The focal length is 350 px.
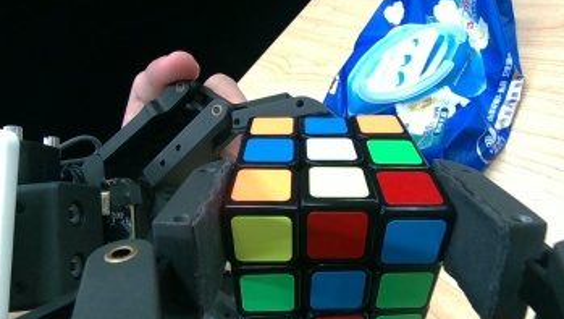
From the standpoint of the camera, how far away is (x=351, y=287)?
0.09 meters

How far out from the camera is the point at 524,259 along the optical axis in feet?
0.21

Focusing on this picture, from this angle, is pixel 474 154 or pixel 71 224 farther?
pixel 474 154

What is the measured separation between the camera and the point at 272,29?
3.494ft

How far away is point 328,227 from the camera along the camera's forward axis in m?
0.08

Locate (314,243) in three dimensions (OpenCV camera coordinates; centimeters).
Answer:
(0.8, 2.0, 8.1)

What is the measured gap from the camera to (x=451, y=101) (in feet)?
0.76

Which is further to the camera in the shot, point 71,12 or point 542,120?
point 71,12

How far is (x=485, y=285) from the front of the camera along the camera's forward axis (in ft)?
0.23

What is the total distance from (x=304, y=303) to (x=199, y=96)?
0.11m

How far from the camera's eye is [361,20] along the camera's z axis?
428 mm

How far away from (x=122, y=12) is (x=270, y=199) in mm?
957

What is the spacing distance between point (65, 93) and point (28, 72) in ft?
0.27

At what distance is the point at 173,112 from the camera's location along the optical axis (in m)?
0.16

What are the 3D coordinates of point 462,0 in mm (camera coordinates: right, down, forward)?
(143, -125, 268)

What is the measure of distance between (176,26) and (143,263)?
985 mm

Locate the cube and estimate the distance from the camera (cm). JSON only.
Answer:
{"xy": [333, 237], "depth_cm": 8.0}

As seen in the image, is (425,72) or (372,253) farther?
(425,72)
